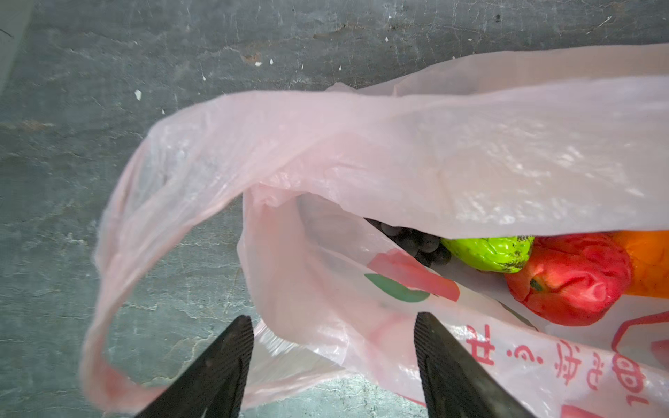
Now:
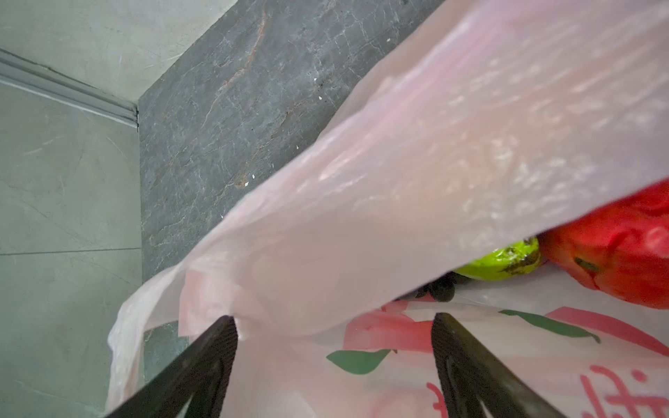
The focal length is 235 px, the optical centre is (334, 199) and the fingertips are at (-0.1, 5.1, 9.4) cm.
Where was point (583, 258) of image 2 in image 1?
[539, 280]
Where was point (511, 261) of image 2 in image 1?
[513, 260]
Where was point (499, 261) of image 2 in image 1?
[506, 256]
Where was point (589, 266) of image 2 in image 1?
[536, 287]
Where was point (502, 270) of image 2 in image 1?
[503, 263]
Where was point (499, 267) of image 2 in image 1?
[503, 260]
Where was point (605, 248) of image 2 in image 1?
[564, 281]
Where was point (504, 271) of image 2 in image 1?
[503, 265]
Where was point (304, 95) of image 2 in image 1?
[371, 22]
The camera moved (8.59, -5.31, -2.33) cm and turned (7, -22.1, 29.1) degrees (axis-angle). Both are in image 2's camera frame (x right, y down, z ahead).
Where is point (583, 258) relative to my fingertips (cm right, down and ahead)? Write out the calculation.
Match in image 1: (539, 280)
Lens distortion: small
With the camera's turn undone = (539, 280) rotated by (-7, 22.1, -29.1) degrees = (855, 151)
Parallax in x = 855 - 583 = 272 px
Pixels from centre = 855 - 334 = 521 px
Depth = (focal length * move right - pixels from centre * move ahead) / parallax = (235 * 8.59 - 521 * (-2.33)) / 272 = (2018.65 - (-1213.93)) / 272 = 3232.58 / 272 = 11.9 cm
Right of the camera ~ 12.7 cm
Down from the camera ~ 2.8 cm
Offset = (right, down, depth) - fingertips = (12.7, 2.8, 11.9) - (-0.1, 5.1, 9.4) = (12.8, -2.3, 2.5) cm
If I closed now, would that point be between the fingertips? no
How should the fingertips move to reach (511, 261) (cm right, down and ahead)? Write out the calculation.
Match in image 1: (513, 260)
Lens distortion: small
With the camera's turn undone = (513, 260) rotated by (-7, 22.1, -29.1) degrees = (760, 148)
Parallax in x = 760 - 511 = 249 px
Pixels from centre = 760 - 334 = 426 px
Depth = (focal length * move right - pixels from centre * move ahead) / parallax = (235 * 8.59 - 426 * (-2.33)) / 249 = (2018.65 - (-992.58)) / 249 = 3011.23 / 249 = 12.1 cm
Right of the camera ~ 9.2 cm
Down from the camera ~ 3.0 cm
Offset = (right, down, depth) - fingertips = (9.2, 3.0, 12.1) - (-0.1, 5.1, 9.4) = (9.3, -2.1, 2.7) cm
If I closed now, would that point be between the fingertips? no
